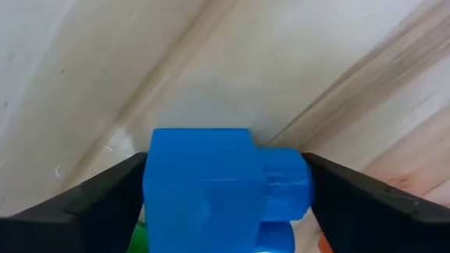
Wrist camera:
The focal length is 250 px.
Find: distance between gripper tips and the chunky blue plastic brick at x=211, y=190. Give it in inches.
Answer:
Estimated at 1.3 inches.
